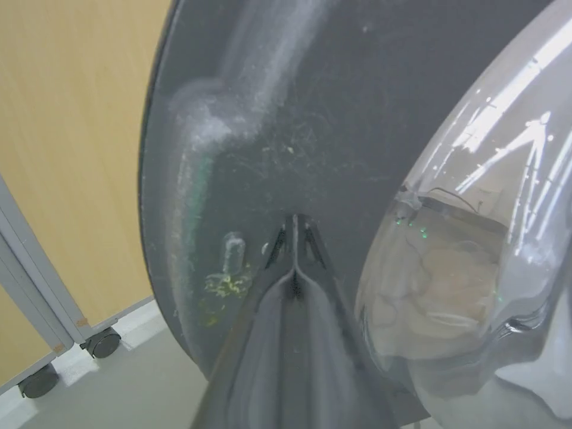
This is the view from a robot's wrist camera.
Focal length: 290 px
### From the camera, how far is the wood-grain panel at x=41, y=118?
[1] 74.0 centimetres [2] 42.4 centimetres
2

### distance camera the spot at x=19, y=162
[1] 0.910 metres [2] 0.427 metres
2

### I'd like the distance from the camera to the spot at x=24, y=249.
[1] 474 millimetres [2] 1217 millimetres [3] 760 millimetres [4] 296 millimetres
1

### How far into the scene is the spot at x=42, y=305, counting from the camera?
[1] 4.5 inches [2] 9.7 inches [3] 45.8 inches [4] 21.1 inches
4

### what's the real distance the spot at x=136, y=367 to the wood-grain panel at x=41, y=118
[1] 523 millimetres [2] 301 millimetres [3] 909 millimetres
1

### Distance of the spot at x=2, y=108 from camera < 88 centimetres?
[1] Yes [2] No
1

